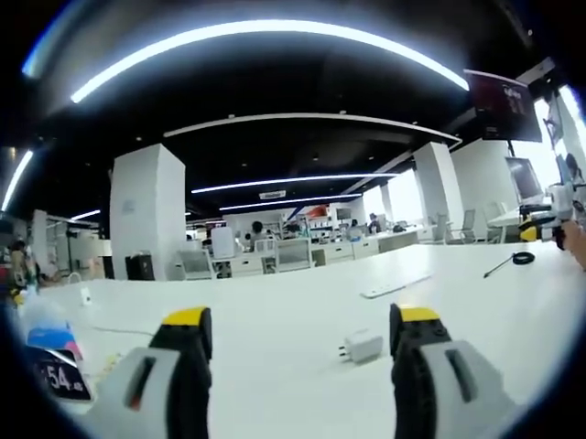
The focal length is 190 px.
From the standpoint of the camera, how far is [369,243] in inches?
101.28

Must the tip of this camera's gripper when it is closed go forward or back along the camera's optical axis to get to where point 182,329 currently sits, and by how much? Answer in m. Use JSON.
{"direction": "back", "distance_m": 0.053}

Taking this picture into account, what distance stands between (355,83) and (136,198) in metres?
3.616

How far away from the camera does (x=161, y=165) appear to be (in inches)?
94.42

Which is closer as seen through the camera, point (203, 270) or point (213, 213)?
point (203, 270)

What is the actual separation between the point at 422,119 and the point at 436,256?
3714 millimetres

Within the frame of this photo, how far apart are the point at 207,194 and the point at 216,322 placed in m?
5.263

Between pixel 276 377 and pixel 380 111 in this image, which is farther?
pixel 380 111

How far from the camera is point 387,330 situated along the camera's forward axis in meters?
0.278

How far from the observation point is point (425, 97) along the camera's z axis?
2.315 metres

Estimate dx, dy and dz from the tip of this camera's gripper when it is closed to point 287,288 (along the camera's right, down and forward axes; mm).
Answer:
(-32, 217, 583)

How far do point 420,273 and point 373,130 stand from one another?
11.845ft

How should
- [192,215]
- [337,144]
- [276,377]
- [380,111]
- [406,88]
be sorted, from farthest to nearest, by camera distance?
[192,215] → [337,144] → [380,111] → [406,88] → [276,377]

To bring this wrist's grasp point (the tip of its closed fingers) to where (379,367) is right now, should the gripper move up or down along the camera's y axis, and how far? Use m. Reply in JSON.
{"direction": "down", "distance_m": 0.151}

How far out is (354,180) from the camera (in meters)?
5.615

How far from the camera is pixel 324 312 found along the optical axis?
426 millimetres

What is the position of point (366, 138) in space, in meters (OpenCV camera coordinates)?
(1.482, -1.707, 3.675)

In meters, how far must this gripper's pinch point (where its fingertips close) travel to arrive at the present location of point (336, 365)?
0.192

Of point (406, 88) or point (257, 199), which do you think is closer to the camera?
point (406, 88)

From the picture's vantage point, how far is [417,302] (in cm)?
35.4

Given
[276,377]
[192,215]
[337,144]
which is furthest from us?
[192,215]

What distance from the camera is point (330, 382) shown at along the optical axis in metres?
0.177

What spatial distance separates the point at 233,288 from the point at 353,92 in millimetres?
2900

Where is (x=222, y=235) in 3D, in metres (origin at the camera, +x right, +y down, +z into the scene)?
(-0.966, 0.216, 2.357)

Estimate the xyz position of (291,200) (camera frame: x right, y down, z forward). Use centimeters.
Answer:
(-15.1, -50.2, 538.0)

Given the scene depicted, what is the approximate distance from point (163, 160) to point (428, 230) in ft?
14.745

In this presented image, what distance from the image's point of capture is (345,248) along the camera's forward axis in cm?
249.8
